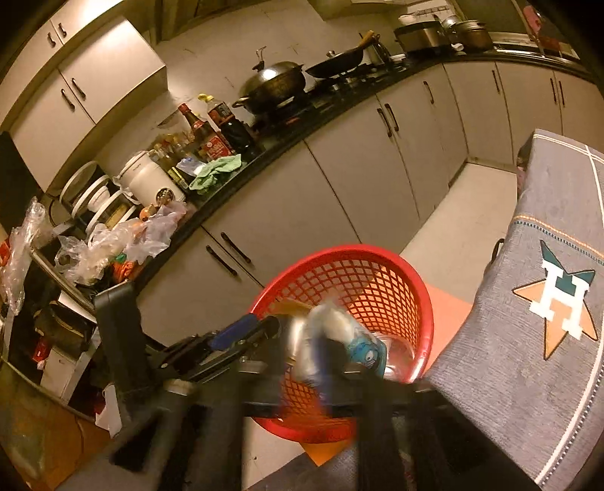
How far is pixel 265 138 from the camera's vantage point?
716 mm

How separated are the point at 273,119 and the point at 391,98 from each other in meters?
0.512

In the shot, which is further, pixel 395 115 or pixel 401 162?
pixel 401 162

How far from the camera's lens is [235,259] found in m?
0.673

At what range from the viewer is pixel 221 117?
66.7 cm

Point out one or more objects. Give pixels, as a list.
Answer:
- grey cloth [547, 302]
- silver snack bag [351, 340]

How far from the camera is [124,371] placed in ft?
0.303

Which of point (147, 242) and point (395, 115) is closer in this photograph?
point (147, 242)

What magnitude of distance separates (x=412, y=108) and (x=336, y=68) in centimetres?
40.5

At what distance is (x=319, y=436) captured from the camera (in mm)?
132

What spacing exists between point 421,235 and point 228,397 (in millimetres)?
1257

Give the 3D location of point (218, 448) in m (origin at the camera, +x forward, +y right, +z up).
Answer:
(0.044, -0.021, -0.051)

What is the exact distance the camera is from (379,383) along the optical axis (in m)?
0.076

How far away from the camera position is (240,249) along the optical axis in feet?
2.188

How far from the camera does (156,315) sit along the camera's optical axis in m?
0.603

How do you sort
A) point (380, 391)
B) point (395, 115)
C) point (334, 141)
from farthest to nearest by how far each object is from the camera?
point (395, 115) → point (334, 141) → point (380, 391)

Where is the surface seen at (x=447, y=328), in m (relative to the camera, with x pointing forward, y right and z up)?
(0.288, 0.230, -0.105)

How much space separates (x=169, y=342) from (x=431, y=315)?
76.6 centimetres
